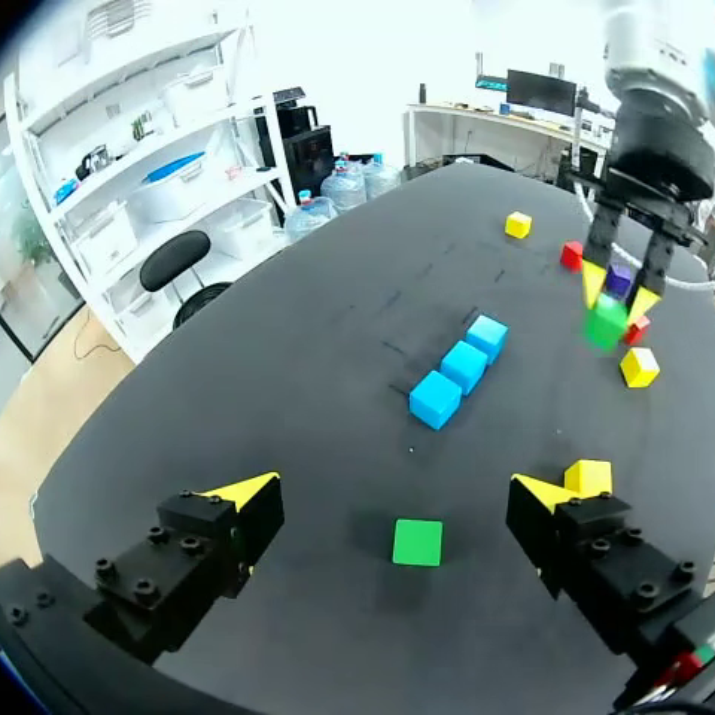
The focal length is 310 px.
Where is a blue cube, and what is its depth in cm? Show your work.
Position in the image: (434, 398)
Edge pixels: (420, 419), (449, 379)
Apparent size = √((449 − 420)² + (419 − 379)²) = 49 px
Actual size ≈ 3.9 cm
Depth = focal length × actual size / apparent size = 310 × 3.9 / 49 = 24.7 cm
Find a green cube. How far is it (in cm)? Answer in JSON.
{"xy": [417, 539], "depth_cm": 17.6}
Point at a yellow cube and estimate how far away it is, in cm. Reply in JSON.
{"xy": [639, 365], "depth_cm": 24.4}
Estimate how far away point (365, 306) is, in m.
0.350
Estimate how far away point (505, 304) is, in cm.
34.3
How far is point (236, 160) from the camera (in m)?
1.419
